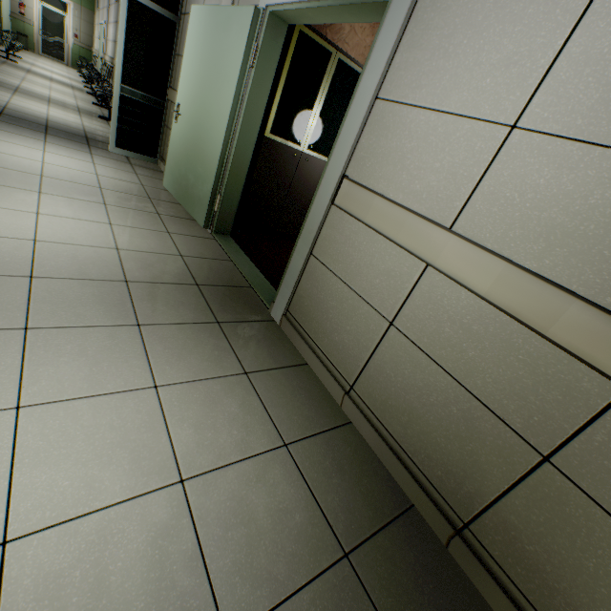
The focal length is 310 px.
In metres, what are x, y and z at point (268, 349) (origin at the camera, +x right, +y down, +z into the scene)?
(-0.25, 0.31, 2.11)

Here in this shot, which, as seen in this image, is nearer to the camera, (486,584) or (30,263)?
(486,584)

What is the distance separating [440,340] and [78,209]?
3.21 meters

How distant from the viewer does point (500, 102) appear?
1240 millimetres

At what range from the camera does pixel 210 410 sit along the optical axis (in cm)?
153

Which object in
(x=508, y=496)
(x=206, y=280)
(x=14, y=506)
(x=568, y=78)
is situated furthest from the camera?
(x=206, y=280)

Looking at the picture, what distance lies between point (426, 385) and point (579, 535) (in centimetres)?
69

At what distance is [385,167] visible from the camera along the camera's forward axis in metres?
1.67

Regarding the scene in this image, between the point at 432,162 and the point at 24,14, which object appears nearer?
the point at 432,162

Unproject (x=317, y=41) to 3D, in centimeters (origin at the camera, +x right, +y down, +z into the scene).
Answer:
(12, -270, 312)

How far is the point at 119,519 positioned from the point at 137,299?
4.45 feet

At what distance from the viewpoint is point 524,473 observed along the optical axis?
1.17 meters

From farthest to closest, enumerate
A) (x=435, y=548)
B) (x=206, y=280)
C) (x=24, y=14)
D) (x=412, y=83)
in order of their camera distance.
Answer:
(x=24, y=14) → (x=206, y=280) → (x=412, y=83) → (x=435, y=548)

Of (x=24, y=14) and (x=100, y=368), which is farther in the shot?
(x=24, y=14)

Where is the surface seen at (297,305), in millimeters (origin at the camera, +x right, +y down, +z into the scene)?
(-60, -4, 2275)

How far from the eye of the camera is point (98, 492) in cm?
107

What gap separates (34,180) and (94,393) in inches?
110

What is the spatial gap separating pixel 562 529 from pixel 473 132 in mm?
1573

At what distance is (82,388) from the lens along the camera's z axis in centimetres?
137

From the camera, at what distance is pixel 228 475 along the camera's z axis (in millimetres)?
1288

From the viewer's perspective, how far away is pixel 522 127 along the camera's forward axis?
1.18m

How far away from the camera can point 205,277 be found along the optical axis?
8.61 ft

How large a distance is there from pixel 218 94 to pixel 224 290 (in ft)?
6.88
